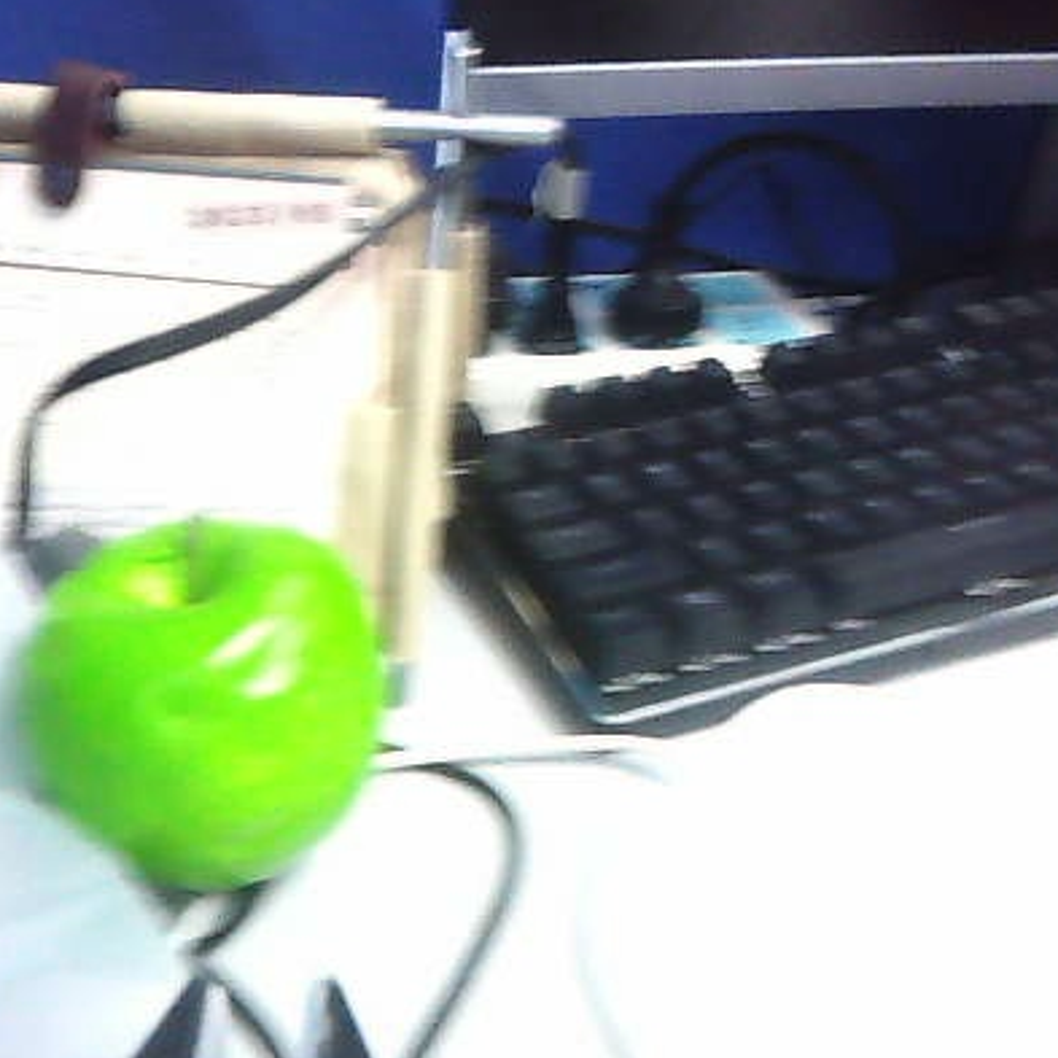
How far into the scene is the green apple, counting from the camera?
around 24.0 centimeters

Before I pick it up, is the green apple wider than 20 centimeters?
no

